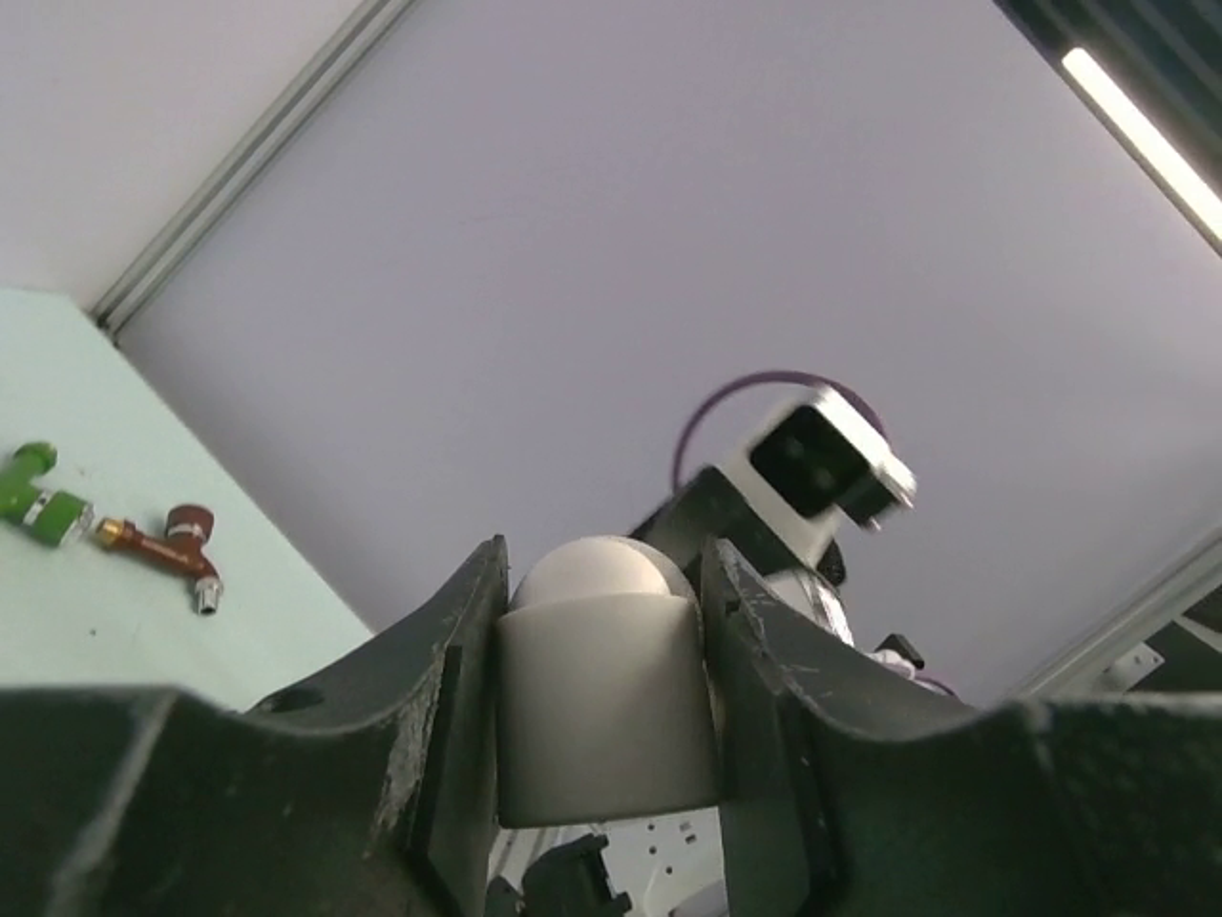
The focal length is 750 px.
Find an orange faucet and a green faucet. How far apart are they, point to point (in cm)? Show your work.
Orange faucet: at (176, 553), depth ≈ 63.7 cm
Green faucet: at (58, 516), depth ≈ 55.6 cm
Offset across the image ≈ 5.5 cm
Depth offset = 63.7 − 55.6 = 8.1 cm
Straight-line distance = √(offset across the image² + depth offset²) = √(5.5² + 8.1²) = 9.8 cm
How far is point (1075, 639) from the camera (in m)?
0.810
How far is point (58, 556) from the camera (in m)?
0.565
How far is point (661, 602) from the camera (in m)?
0.121
